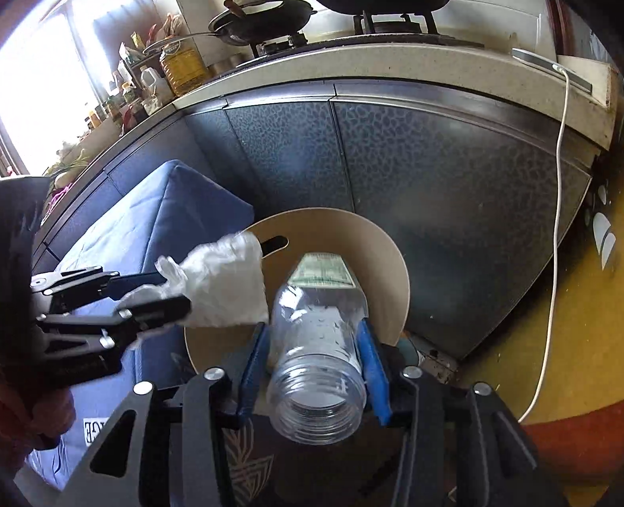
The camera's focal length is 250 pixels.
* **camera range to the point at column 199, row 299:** 14.9 cm
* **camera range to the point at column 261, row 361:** 9.4 cm
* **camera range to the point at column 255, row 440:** 16.7 cm
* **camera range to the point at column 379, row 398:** 7.3 cm
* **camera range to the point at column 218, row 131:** 68.6 cm
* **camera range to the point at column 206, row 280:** 15.7 cm
